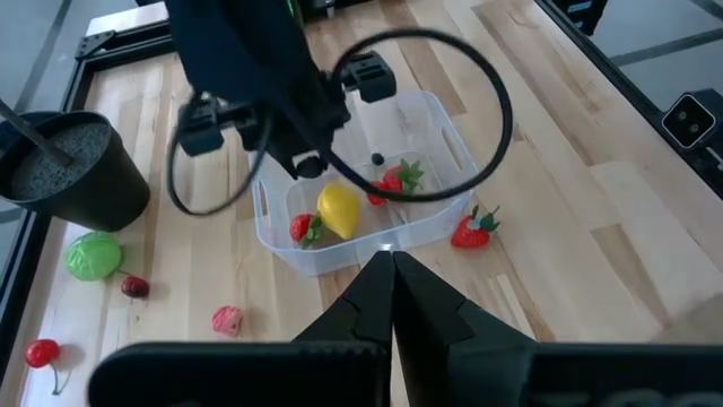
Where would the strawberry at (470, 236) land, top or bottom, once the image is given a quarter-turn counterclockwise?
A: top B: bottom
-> A
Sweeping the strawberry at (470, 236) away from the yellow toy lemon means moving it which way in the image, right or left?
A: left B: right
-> B
